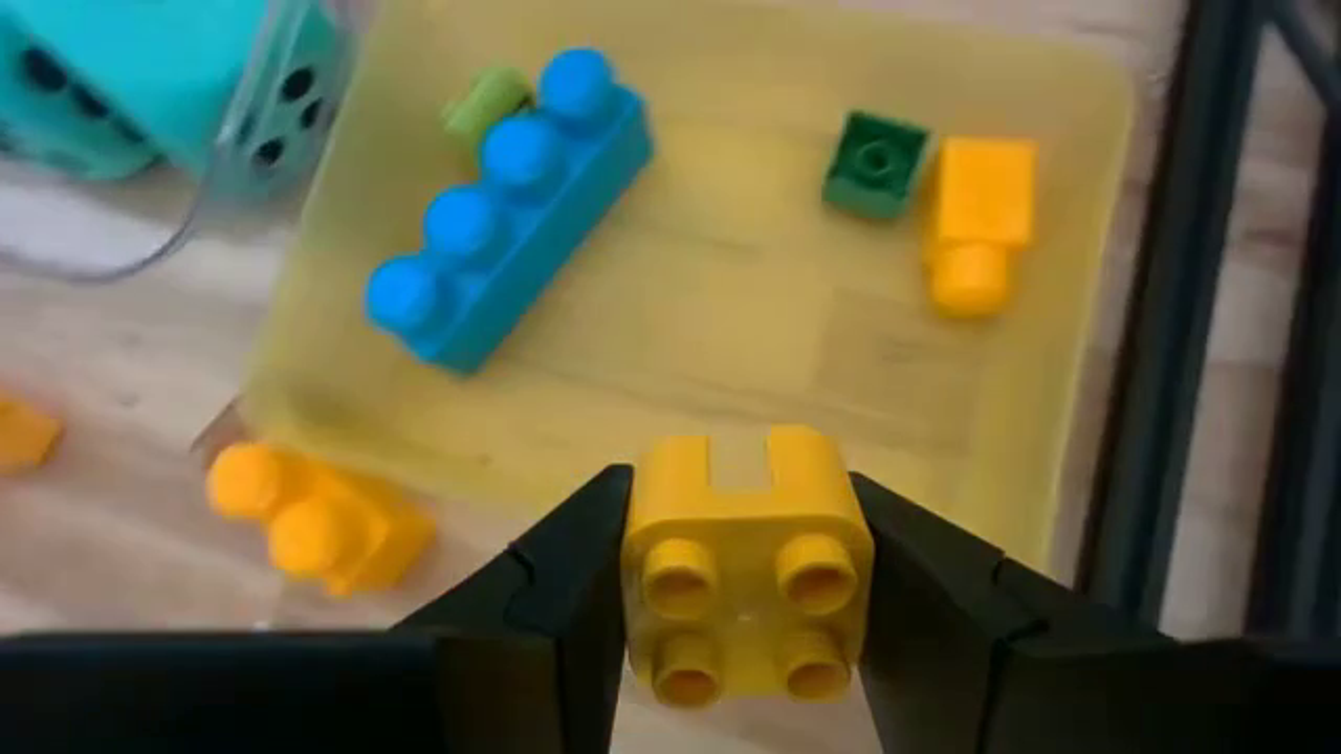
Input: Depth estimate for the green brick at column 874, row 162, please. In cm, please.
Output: 25.8
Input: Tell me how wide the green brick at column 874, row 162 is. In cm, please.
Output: 3.2
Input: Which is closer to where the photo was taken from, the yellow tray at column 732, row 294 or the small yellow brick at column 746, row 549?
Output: small yellow brick
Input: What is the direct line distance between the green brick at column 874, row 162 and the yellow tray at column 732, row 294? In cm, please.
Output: 7.4
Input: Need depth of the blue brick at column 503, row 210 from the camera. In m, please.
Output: 0.242
